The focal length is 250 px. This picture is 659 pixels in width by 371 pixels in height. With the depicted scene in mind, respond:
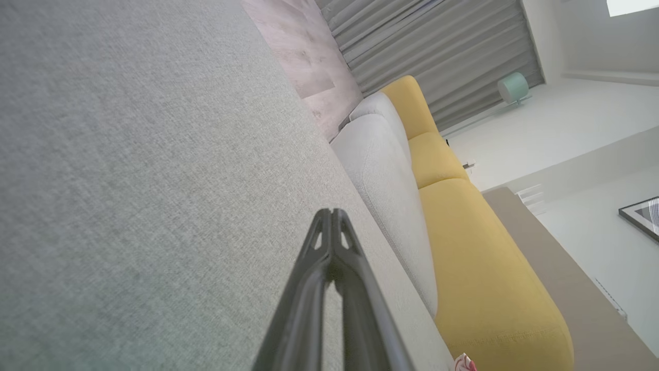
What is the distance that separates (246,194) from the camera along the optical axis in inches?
7.11

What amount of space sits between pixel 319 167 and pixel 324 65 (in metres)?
2.181

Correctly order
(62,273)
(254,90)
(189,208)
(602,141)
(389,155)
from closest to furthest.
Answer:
(62,273) → (189,208) → (254,90) → (389,155) → (602,141)

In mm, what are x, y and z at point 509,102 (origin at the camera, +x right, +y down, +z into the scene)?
(2028, -1055, 2761)

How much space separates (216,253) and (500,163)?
2398 millimetres

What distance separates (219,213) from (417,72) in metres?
3.682

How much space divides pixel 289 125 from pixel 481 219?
1.170 metres

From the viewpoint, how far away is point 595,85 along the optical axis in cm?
228.6

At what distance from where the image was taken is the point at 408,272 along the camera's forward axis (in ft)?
2.300

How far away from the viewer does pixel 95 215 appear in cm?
10.3

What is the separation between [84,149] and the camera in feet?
0.352

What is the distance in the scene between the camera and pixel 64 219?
0.309 ft

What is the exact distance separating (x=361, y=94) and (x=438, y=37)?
1126 mm

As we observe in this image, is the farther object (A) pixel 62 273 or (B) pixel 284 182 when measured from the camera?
(B) pixel 284 182

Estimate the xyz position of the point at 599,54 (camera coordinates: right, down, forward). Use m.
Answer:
(2.684, -1.404, 2.316)

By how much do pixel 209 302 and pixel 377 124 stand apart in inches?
48.25

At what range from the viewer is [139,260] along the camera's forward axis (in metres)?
0.111

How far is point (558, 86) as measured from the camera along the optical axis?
2.715 m

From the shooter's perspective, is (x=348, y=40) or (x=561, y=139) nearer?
(x=561, y=139)

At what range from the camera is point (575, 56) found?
8.701 ft

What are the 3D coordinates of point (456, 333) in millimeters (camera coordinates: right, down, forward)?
(399, 429, 771)

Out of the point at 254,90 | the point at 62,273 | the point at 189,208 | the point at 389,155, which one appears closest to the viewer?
the point at 62,273

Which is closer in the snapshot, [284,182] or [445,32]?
[284,182]
